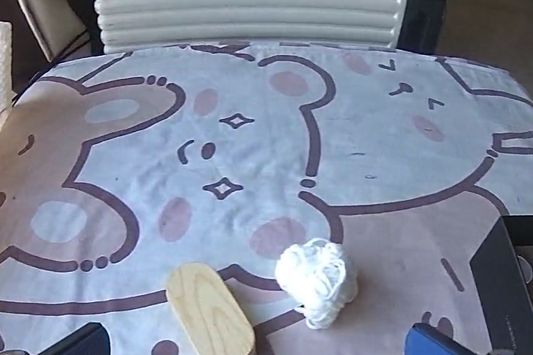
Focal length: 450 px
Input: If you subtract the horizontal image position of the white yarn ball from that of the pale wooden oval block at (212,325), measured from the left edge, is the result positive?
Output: No
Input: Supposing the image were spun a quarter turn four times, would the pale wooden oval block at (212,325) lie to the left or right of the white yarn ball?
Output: Left
